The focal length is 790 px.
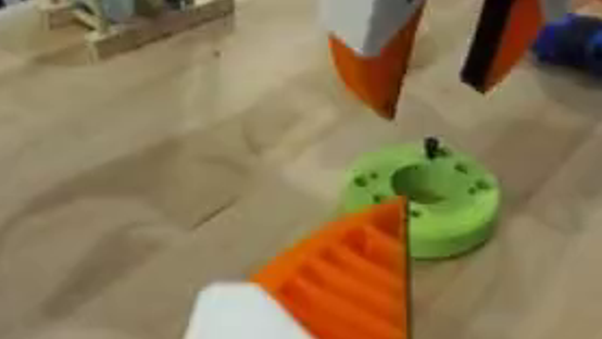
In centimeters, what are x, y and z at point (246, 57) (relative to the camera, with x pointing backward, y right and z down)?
(-61.2, -4.0, -8.5)

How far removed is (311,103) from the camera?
0.558 meters

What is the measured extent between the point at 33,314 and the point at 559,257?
27.1 centimetres

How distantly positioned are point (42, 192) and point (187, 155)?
3.36 inches

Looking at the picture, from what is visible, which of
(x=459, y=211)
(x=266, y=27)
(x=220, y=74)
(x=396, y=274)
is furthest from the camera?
(x=266, y=27)

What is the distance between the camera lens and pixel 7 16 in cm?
66.6

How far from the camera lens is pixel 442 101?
559 millimetres

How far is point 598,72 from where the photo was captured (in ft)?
1.896

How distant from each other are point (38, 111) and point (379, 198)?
249 mm

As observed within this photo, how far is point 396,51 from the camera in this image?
0.383 m

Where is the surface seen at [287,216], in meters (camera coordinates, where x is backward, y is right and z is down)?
(-0.457, -0.007, 0.027)

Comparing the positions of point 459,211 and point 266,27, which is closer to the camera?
point 459,211

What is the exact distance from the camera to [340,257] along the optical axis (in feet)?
0.550

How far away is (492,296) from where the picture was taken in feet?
1.307

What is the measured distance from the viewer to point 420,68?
23.55 inches

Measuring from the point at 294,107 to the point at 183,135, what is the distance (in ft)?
0.257

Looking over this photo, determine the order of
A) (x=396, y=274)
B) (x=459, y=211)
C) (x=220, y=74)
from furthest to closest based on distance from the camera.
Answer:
1. (x=220, y=74)
2. (x=459, y=211)
3. (x=396, y=274)

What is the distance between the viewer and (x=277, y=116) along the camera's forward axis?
545mm

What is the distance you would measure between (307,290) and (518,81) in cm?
45.9

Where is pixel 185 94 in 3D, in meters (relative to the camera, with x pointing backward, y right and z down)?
(-0.567, -0.078, -0.052)

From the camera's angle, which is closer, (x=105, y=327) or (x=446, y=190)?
(x=105, y=327)

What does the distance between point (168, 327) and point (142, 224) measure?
0.081m

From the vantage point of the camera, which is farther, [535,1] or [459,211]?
[459,211]
